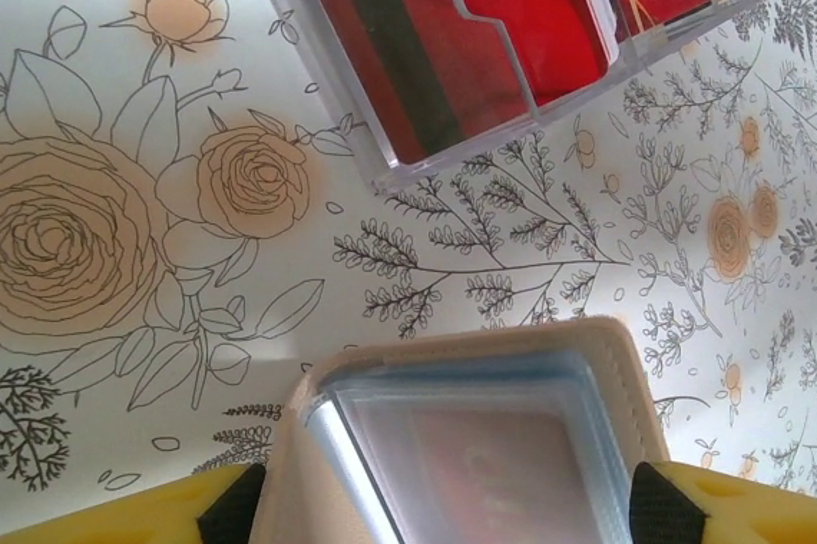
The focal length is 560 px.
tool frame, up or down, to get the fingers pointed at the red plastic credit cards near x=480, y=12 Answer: Up.
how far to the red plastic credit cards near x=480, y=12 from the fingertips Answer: 9.7 cm.
